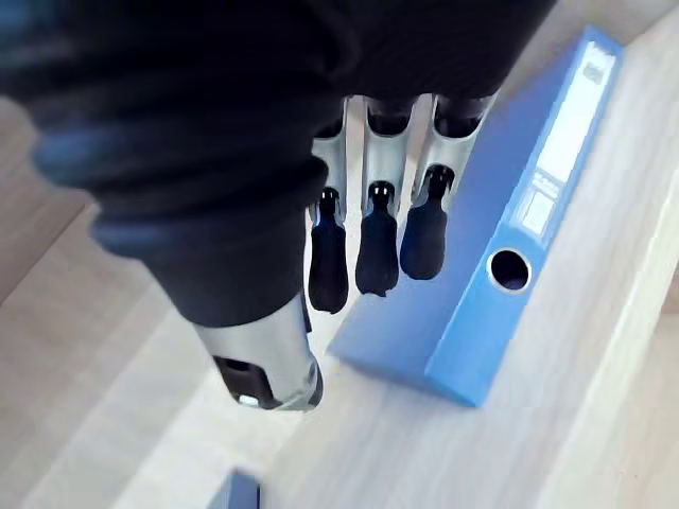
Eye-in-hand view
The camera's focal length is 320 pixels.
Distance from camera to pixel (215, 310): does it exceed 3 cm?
Yes.
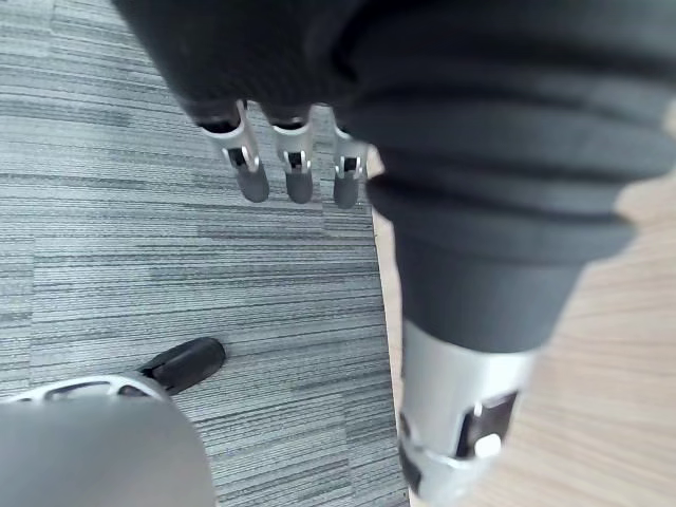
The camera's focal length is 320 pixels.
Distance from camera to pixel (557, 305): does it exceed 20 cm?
No.
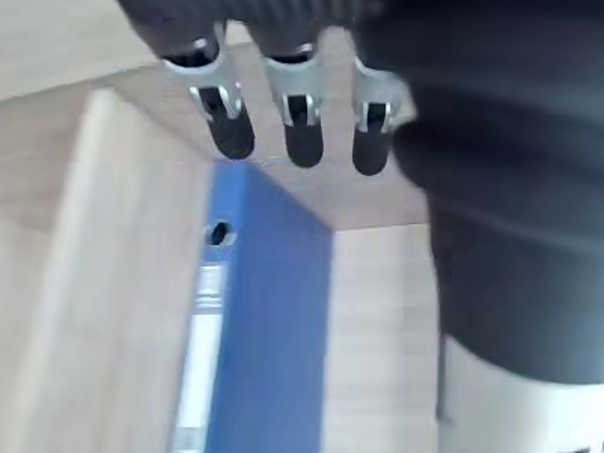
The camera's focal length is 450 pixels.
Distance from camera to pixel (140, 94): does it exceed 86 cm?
No.
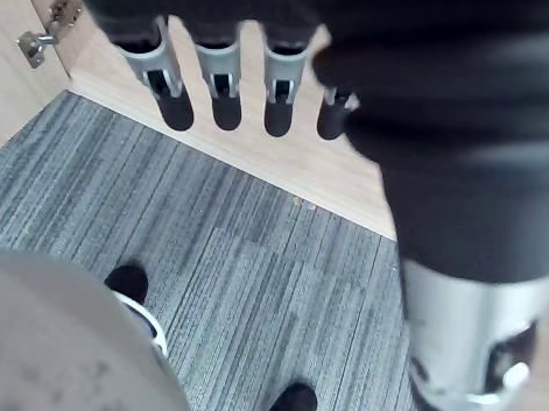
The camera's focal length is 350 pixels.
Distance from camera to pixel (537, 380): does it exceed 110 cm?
No.
